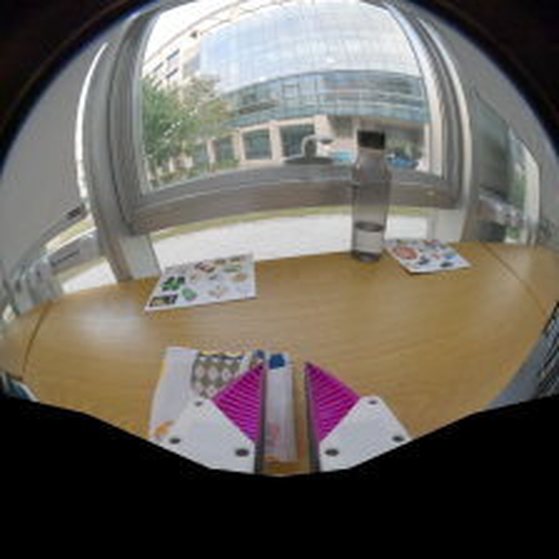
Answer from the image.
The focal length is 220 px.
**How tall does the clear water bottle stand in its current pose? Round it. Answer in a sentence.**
Its top is 24 centimetres up.

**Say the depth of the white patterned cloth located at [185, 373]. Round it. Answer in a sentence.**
The camera is 20 centimetres from the white patterned cloth located at [185, 373].

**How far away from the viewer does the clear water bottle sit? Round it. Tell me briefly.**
32 centimetres from the camera.

